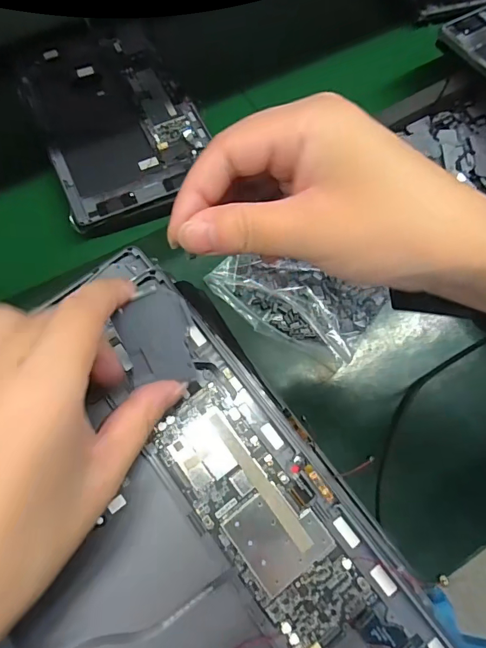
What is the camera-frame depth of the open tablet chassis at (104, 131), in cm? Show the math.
Edges: (81, 40), (151, 219)
Real size across the view ≈ 21.3 cm
Size in pixels = √((151 - 81)² + (219 - 40)²) = 192 px
Focal length ≈ 420 px
Distance from the camera = focal length × real size / size in pixels = 420 × 21.3 / 192 = 46.6 cm
